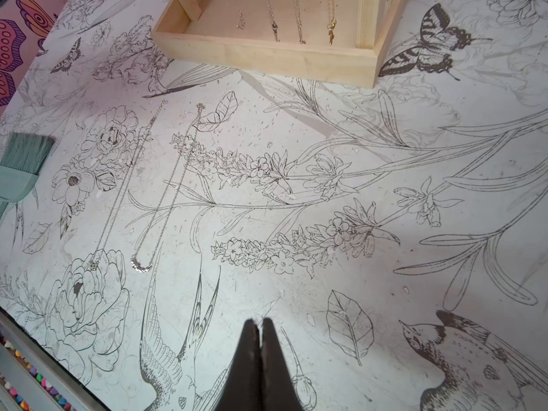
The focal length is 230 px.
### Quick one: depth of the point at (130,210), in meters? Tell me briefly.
The estimated depth of the point at (130,210) from the camera is 0.281 meters.

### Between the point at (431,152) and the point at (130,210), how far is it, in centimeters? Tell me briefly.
Between the point at (130,210) and the point at (431,152), the distance is 32.9 centimeters.

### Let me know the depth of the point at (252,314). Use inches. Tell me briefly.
The depth of the point at (252,314) is 8.3 inches.

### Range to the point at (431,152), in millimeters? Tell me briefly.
In camera coordinates, the point at (431,152) has a depth of 209 millimeters.

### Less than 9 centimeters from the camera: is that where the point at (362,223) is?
Nope

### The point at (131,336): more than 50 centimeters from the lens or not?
Nope

